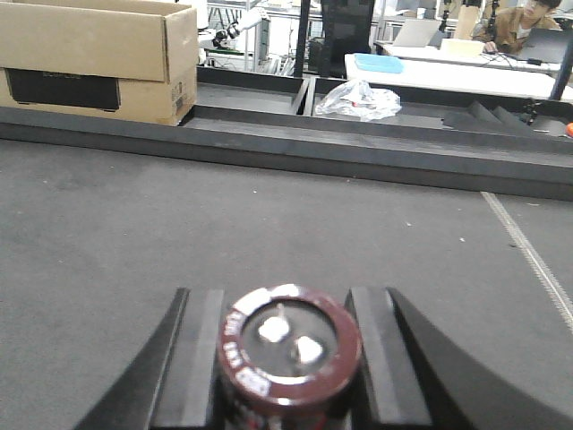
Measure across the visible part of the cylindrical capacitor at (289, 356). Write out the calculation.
Actual span ≈ 2.7 cm
Edge pixels: (218, 356), (359, 356)
Apparent span = 359 - 218 = 141 px
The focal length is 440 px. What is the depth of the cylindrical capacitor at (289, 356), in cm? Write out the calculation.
Distance = focal length · actual span / apparent span = 440 · 2.7 / 141 = 8.4 cm
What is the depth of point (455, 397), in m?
0.070
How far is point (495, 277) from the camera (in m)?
0.721
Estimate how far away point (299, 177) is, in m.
0.969
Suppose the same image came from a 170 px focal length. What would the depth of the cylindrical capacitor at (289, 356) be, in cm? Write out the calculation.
Distance = focal length · actual span / apparent span = 170 · 2.7 / 141 = 3.3 cm
